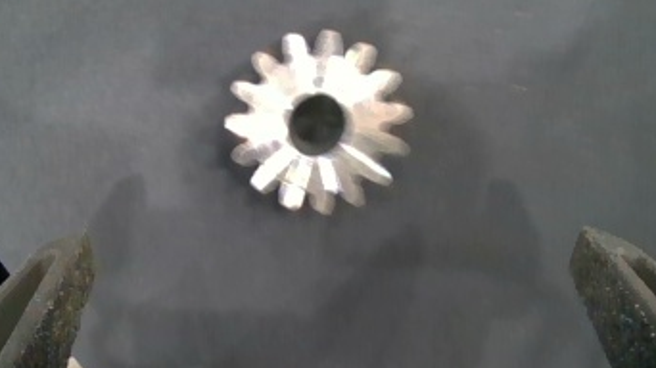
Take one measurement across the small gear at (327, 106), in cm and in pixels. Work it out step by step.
Physical size ≈ 4.0 cm
Edges: (276, 187), (368, 44)
Size in the image = √((368 - 276)² + (187 - 44)²) = 170 px
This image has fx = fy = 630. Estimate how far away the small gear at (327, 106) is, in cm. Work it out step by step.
Distance from the camera = focal length · physical size / size in the image = 630 · 4.0 / 170 = 14.8 cm
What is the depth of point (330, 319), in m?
0.19
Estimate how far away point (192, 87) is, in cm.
16.8
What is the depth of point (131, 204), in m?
0.18
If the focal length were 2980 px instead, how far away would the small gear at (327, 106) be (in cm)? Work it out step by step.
Distance from the camera = focal length · physical size / size in the image = 2980 · 4.0 / 170 = 70.1 cm
